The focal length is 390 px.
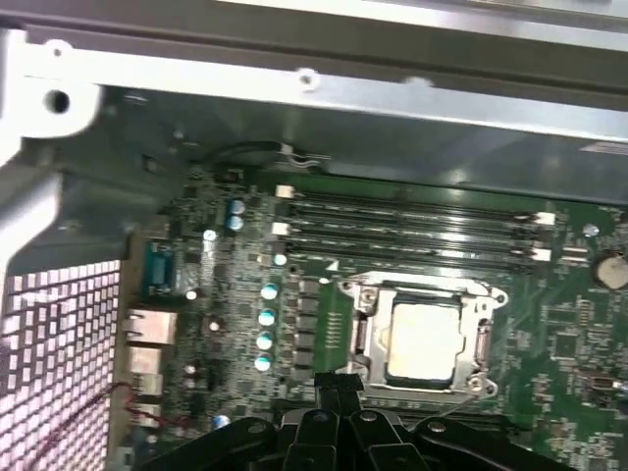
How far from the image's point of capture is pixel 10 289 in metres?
0.12

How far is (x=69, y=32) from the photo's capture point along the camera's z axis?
78 mm

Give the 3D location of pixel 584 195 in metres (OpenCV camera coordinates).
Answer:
(0.159, -0.026, 0.225)

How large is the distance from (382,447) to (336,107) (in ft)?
0.26

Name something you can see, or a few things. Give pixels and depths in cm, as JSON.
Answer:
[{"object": "cpu", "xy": [424, 340], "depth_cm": 22.8}]

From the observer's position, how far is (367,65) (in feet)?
0.26

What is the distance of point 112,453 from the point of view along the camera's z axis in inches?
7.81

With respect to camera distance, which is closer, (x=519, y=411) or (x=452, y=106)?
(x=452, y=106)

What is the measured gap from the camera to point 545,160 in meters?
0.15

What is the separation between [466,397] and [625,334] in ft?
0.36

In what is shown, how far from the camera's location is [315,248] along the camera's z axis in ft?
0.76

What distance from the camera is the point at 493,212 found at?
0.766 feet

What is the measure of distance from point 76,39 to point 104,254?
117 millimetres

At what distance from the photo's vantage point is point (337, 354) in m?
0.23

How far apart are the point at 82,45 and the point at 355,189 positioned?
169 millimetres

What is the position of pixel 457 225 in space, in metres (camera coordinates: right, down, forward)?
(0.087, -0.009, 0.233)

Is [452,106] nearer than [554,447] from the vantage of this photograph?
Yes

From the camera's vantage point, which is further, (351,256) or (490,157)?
(351,256)
